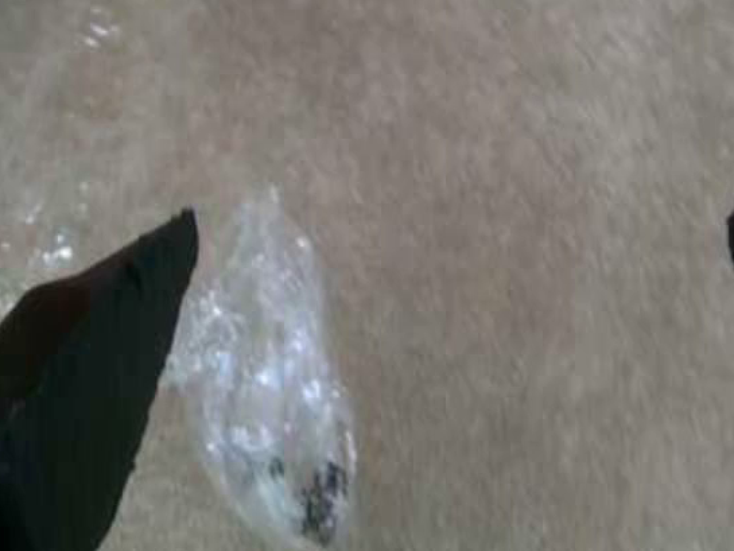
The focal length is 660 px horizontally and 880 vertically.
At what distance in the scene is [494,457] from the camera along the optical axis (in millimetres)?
312

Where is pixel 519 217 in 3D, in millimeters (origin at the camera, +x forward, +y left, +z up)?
(340, -81, 23)

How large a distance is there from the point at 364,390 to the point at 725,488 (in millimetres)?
174

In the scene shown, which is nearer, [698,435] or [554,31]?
[698,435]

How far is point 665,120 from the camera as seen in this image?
34.7 cm

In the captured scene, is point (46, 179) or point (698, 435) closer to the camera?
point (698, 435)

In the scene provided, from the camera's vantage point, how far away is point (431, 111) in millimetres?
360

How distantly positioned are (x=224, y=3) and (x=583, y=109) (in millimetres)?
213

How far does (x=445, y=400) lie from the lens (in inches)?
12.65

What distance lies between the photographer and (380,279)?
0.339 m

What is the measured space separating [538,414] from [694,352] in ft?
0.269

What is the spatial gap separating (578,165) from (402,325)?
11.6 cm

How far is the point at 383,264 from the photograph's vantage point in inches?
13.42

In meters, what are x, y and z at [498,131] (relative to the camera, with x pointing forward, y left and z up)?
(0.353, -0.073, 0.060)

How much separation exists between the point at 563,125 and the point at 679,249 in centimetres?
7.8

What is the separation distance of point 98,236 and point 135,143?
4.3 cm

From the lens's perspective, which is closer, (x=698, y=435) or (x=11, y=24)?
(x=698, y=435)

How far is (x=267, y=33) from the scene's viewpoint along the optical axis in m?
0.381

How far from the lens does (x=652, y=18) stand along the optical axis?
36.3 cm

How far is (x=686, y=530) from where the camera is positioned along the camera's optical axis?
11.67 inches

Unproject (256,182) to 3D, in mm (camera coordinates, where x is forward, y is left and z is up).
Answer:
(356, 58, 38)
